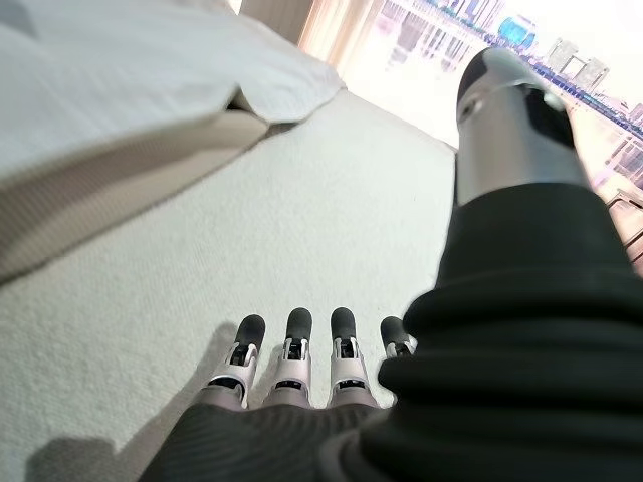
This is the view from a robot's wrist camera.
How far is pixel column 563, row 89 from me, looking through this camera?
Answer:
111.6 cm
